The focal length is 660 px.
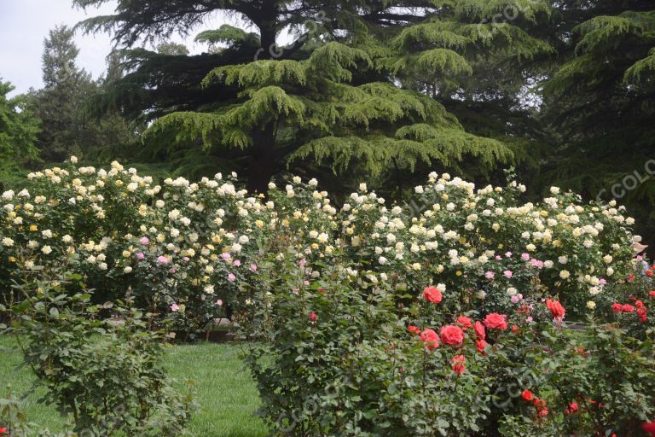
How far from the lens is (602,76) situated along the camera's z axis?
45.8 ft

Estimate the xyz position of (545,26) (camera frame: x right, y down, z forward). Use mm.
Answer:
(4827, -4260, 14664)

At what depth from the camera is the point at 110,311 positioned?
6473 mm

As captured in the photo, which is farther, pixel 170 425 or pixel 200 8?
pixel 200 8

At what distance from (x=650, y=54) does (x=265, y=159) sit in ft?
24.9

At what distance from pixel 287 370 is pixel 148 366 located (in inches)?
27.2

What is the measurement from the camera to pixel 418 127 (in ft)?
40.6

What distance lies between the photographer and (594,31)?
1202 cm

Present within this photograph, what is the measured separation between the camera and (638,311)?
459 centimetres

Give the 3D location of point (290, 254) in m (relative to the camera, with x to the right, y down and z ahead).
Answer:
(-0.19, 0.18, 3.34)

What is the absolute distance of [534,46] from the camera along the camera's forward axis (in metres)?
13.6

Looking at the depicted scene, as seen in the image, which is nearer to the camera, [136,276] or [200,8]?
[136,276]

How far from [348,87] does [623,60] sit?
569 cm

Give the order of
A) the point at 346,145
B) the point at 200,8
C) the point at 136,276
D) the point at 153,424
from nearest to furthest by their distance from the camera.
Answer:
the point at 153,424 < the point at 136,276 < the point at 346,145 < the point at 200,8

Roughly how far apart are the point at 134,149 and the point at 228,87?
7.99ft

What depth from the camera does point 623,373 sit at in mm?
2998

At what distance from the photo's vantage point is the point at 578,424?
3.02 m

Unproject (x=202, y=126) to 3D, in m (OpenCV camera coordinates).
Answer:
(-2.21, -1.62, 11.69)

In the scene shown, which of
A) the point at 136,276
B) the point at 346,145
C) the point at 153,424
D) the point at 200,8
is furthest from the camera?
the point at 200,8

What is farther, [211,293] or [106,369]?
[211,293]

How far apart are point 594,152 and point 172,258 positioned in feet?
31.4

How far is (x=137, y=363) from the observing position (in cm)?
295

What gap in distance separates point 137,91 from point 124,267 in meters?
7.60
